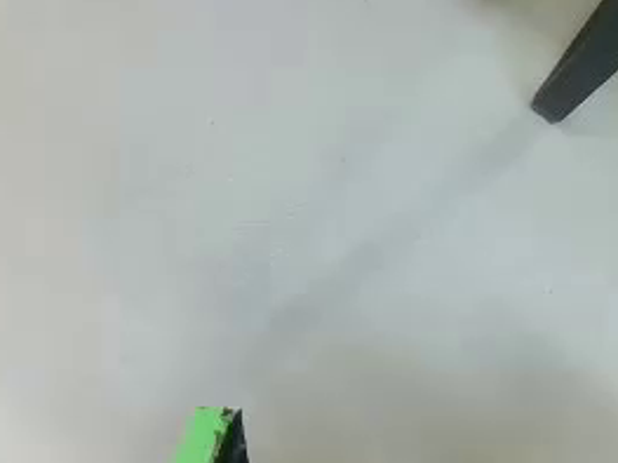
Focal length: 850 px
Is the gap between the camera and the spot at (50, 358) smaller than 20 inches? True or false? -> True
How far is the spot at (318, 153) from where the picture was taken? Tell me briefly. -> 10.3 inches, roughly.
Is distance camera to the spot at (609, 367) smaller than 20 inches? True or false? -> True
